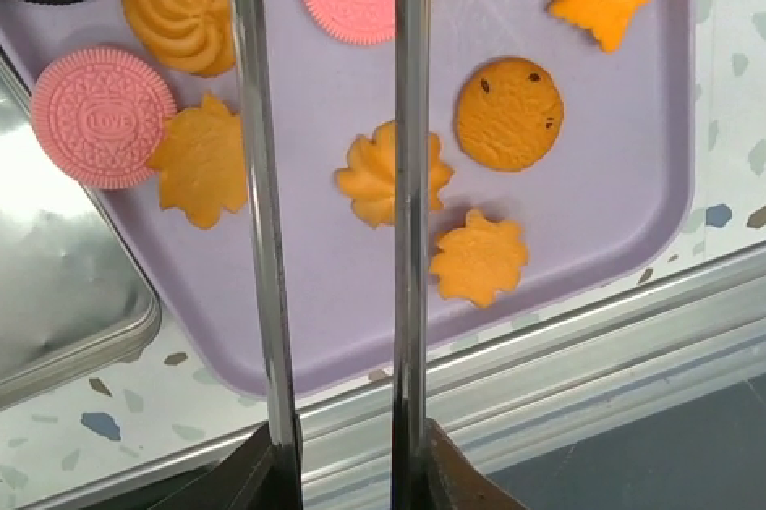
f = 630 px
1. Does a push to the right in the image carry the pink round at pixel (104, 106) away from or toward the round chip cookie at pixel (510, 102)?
toward
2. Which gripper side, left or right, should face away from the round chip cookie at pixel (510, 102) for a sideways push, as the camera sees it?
left
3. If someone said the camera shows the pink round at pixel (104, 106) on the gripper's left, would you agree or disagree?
agree
